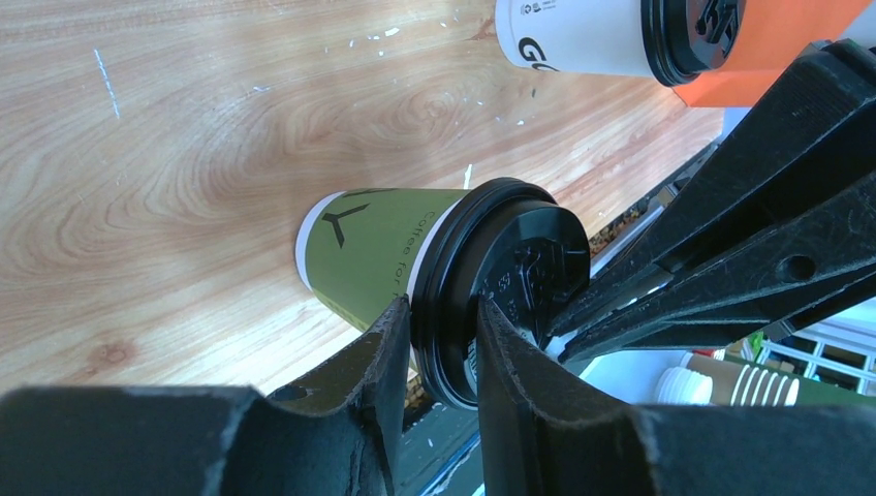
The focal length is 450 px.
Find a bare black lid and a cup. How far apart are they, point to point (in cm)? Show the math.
Bare black lid: at (688, 26), depth ~ 20.9 cm
Cup: at (664, 40), depth ~ 21.5 cm
Difference in the image plane ~ 1.0 cm
Depth difference = 21.5 - 20.9 = 0.6 cm
Total distance = sqrt(difference in the image plane**2 + depth difference**2) = sqrt(1.0**2 + 0.6**2) = 1.2 cm
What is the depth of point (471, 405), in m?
0.156
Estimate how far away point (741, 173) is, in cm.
14.0
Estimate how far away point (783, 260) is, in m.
0.134
